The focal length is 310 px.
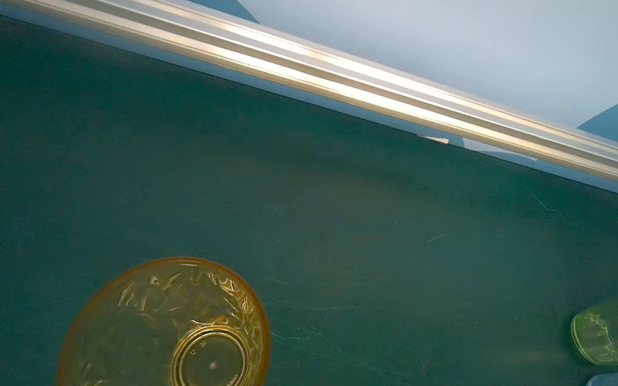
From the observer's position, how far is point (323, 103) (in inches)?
15.51

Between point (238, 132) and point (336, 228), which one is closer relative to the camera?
point (336, 228)

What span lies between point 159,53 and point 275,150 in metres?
0.15

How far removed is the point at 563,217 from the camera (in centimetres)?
38.2

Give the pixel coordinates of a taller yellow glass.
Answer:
(163, 350)

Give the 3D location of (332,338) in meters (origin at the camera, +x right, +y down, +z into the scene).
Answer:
(0.022, 0.125, 0.271)

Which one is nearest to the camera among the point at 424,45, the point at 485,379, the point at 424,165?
the point at 485,379

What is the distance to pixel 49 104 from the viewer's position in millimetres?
340

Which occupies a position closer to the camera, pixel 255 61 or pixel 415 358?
pixel 415 358

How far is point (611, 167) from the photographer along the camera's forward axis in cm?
34.6

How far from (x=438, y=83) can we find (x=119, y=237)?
0.34 meters

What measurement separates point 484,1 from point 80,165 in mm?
390

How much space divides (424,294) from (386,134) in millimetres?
192

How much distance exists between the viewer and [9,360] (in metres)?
0.24

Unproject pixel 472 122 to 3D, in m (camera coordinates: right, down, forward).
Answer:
(0.184, -0.073, 0.339)

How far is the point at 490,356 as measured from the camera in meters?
0.28

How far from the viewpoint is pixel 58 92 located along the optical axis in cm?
34.7

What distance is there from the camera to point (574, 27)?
29.4 cm
